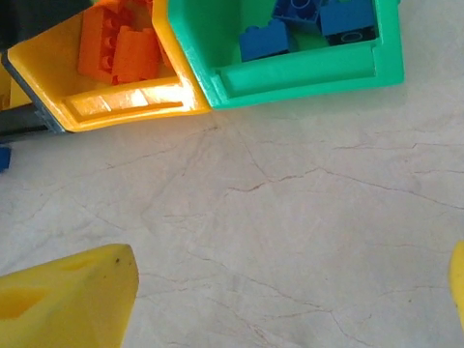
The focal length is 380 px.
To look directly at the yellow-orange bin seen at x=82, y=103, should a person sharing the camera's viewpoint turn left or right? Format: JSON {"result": "left"}
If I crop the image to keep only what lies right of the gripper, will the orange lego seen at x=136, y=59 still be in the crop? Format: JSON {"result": "no"}
